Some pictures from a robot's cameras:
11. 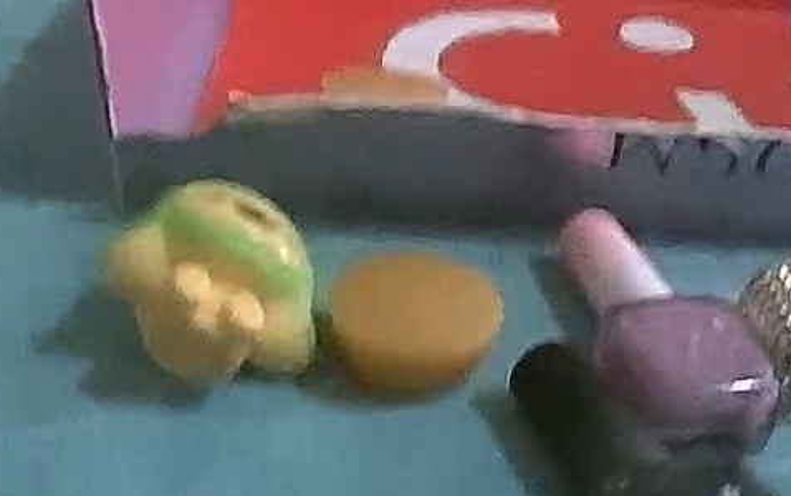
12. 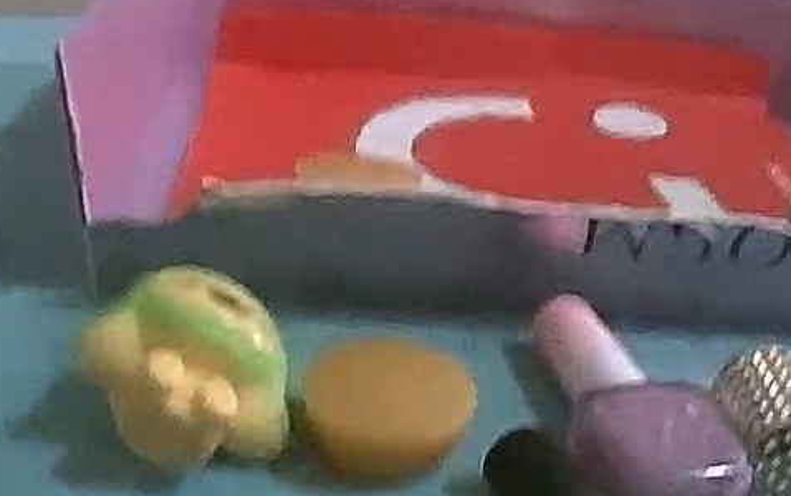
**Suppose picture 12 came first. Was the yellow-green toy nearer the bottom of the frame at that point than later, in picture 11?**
Yes.

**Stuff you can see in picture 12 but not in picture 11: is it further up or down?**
Up.

